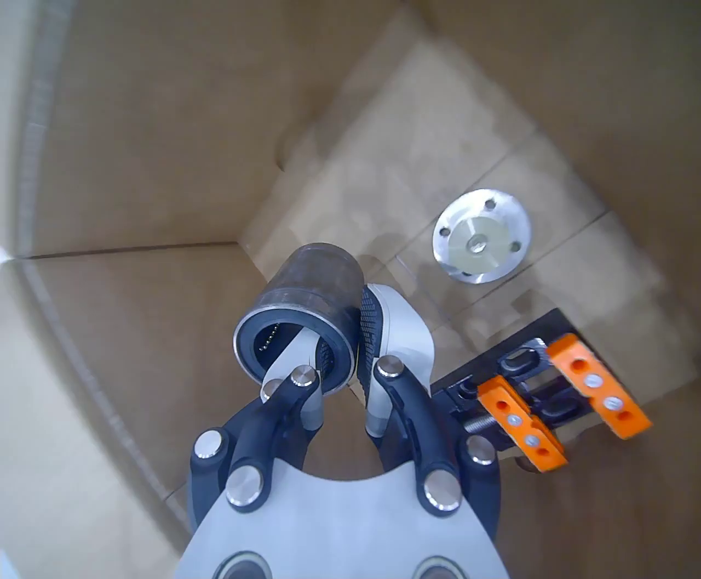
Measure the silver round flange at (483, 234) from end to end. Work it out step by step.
Physical span ≈ 6.1 cm
Edges: (444, 270), (519, 203)
Apparent span = √((519 - 444)² + (270 - 203)²) = 101 px
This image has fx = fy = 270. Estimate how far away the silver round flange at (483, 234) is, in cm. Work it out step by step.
Depth = focal length · physical span / apparent span = 270 · 6.1 / 101 = 16.3 cm
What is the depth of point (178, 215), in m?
0.179
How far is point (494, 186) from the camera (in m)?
0.162
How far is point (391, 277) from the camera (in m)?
0.206
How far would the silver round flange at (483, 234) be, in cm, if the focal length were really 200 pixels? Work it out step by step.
Depth = focal length · physical span / apparent span = 200 · 6.1 / 101 = 12.1 cm
